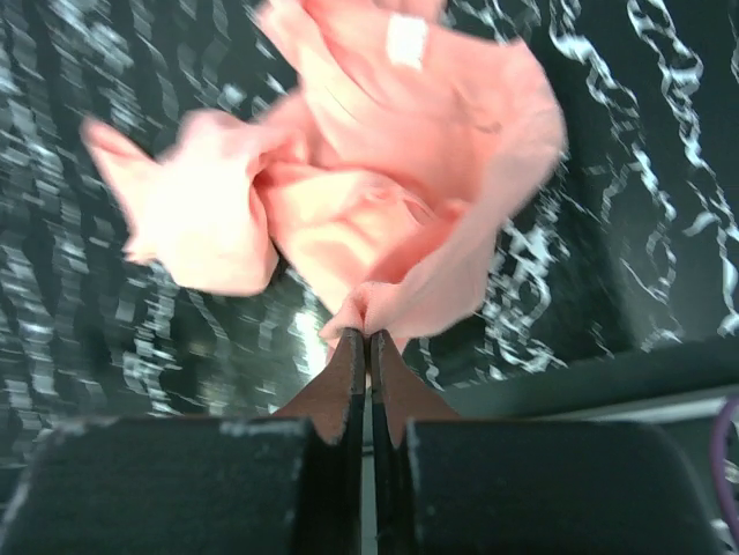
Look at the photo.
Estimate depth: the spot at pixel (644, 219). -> 0.328 m
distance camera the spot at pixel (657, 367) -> 0.328 m
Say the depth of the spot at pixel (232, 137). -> 0.359 m
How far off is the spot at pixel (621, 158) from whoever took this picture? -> 0.331 m
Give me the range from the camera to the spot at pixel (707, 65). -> 0.319 m
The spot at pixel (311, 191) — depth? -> 0.341 m
